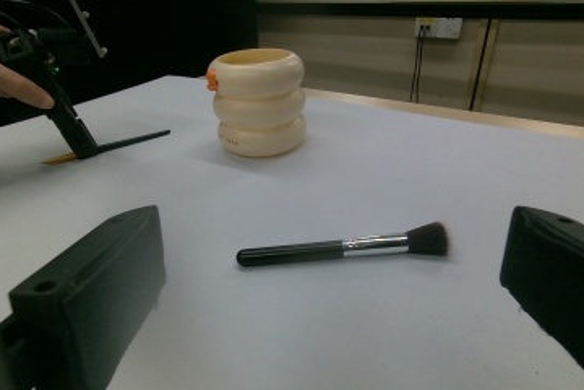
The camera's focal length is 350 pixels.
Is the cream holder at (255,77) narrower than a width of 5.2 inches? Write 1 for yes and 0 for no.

1

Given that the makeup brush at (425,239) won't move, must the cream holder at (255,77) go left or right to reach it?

right

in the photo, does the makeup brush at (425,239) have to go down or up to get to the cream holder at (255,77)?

up

